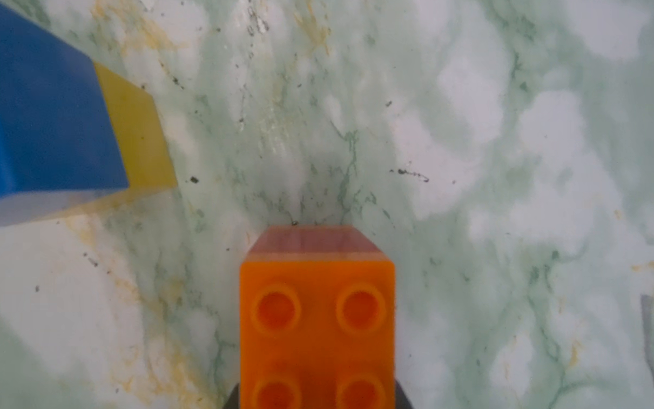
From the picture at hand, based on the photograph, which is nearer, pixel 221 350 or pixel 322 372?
pixel 322 372

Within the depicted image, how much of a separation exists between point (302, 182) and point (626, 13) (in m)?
0.137

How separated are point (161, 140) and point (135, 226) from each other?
0.030 metres

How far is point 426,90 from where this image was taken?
5.32 inches

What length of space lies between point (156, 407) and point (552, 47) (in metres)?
0.191

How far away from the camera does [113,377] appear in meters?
0.125

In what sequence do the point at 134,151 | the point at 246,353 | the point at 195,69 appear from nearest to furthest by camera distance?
the point at 246,353 < the point at 134,151 < the point at 195,69

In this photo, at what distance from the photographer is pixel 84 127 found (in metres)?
0.074

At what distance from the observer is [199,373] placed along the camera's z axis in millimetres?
129

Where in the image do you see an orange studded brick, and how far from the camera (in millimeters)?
(317, 328), 72 millimeters

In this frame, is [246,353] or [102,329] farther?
[102,329]

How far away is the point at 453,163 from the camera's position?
138 millimetres

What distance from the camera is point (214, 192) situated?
0.126 m

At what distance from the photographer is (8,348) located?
0.119 meters

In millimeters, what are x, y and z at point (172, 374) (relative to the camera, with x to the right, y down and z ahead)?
(-56, 57, 128)

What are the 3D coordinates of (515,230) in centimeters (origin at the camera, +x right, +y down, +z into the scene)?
(7.1, 0.9, 14.3)

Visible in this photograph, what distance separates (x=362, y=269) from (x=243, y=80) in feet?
0.274

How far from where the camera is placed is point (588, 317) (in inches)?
5.89
